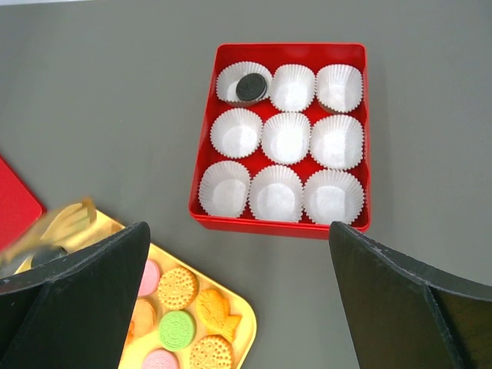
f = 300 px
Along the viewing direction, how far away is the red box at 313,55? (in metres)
0.422 metres
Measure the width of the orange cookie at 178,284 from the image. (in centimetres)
4.8 centimetres
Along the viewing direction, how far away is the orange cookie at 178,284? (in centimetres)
35.6 centimetres
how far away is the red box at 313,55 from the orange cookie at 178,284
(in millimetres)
354 millimetres
